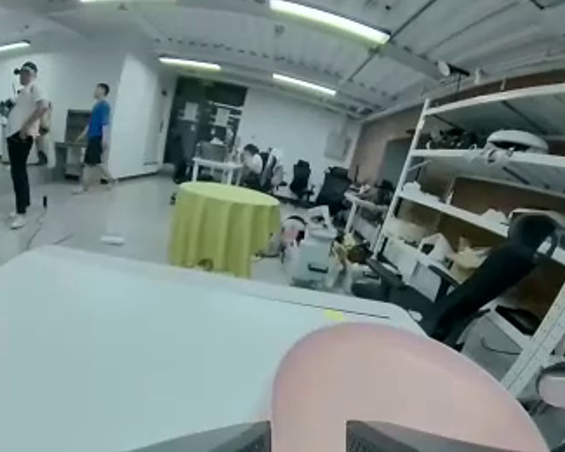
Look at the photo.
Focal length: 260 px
**Question:** Checking: how far is the surface at x=458, y=343 from the surface at x=355, y=110? Report lengths in meters.
**Answer:** 5.42

**Question:** Give me the direct distance from the surface at x=478, y=239 to the surface at x=538, y=195. Report lengths in meters.
**Answer:** 0.65

**Question:** How far apart are the surface at x=402, y=228 and the surface at x=218, y=381 in real space, point to point? Report lengths in meters.
**Answer:** 2.50

**Question:** Is the surface at x=458, y=343 nearer to the point the photo was taken from than the surface at x=402, y=228? True or false?
**Answer:** True

**Question:** Who is nearer to the camera, the surface at x=538, y=195 or the surface at x=355, y=110?
**Answer:** surface at x=538, y=195

